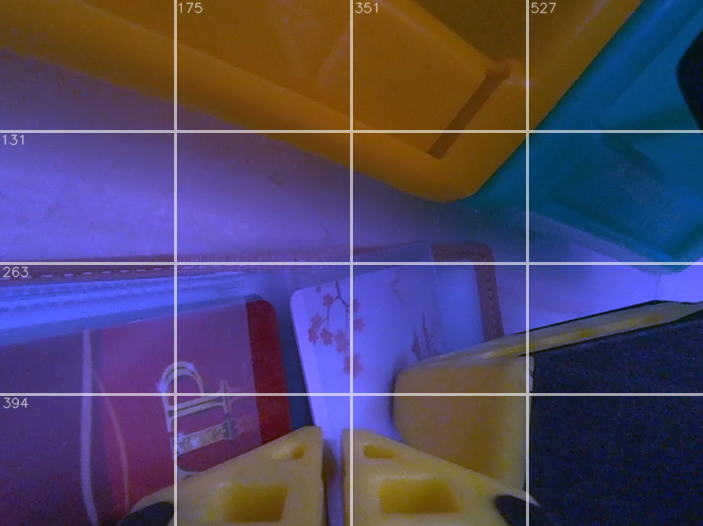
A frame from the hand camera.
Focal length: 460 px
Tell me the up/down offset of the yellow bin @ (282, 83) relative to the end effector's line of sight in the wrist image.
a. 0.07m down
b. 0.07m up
b

